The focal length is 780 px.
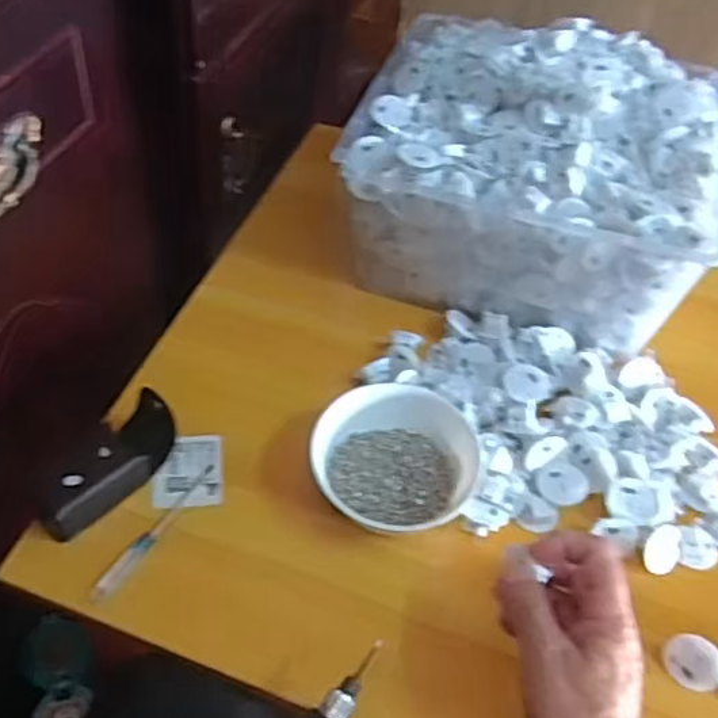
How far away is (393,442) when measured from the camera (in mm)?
586

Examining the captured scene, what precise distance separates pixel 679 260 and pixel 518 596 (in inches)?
11.02

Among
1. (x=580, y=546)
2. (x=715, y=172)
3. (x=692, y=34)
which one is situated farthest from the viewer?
(x=692, y=34)

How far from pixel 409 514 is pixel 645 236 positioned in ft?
0.874

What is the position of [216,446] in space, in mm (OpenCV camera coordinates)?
(-108, 65, 589)

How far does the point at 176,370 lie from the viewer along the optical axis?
61.7 centimetres

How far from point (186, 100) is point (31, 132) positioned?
172 mm

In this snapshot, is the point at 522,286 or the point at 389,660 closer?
the point at 389,660

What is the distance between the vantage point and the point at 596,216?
0.595 metres

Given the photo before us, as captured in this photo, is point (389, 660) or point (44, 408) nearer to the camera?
point (389, 660)

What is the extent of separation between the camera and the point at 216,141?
664mm

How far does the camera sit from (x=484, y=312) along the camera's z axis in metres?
0.672

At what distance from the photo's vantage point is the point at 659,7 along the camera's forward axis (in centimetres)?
82.2

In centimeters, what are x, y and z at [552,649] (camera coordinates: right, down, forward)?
(10.1, 15.2, 42.9)

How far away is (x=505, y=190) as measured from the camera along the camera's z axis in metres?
0.612

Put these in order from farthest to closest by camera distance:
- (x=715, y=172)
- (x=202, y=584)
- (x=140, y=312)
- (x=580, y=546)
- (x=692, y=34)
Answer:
(x=692, y=34)
(x=140, y=312)
(x=715, y=172)
(x=202, y=584)
(x=580, y=546)

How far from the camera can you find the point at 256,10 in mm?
642

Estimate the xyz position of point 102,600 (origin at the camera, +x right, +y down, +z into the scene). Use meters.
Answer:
(-0.164, 0.153, 0.499)

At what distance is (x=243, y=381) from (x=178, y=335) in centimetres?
6.8

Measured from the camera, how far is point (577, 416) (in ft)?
1.956

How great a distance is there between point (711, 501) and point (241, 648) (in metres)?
0.347

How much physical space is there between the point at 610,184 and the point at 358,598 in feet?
1.172

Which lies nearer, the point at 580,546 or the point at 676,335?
the point at 580,546
